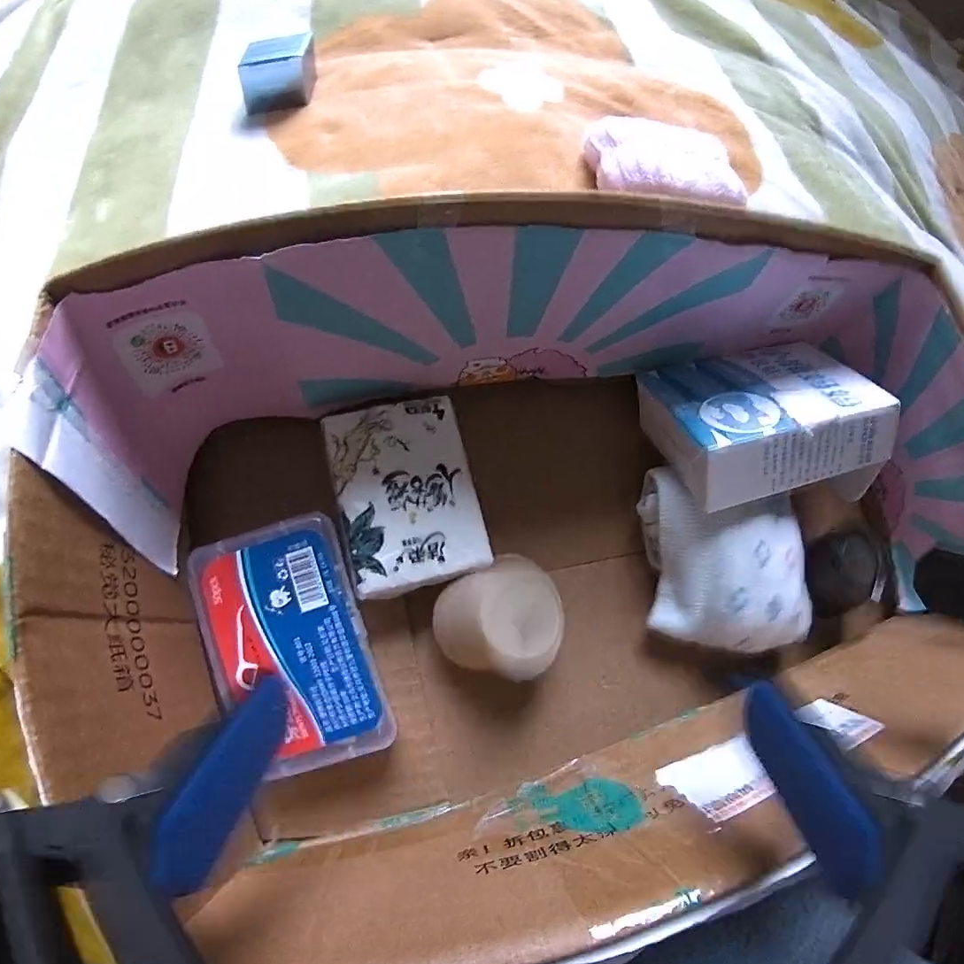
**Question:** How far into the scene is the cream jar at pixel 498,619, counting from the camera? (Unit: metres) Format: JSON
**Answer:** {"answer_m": 0.178}

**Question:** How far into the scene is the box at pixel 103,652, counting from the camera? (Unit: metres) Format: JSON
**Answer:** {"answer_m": 0.109}

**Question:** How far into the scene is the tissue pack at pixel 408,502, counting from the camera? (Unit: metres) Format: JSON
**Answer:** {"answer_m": 0.186}

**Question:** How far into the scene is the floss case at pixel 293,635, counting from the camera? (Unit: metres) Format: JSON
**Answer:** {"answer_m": 0.162}

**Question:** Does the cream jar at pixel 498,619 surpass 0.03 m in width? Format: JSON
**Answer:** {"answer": true}

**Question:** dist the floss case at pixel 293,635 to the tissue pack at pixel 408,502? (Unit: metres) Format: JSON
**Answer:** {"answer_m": 0.060}

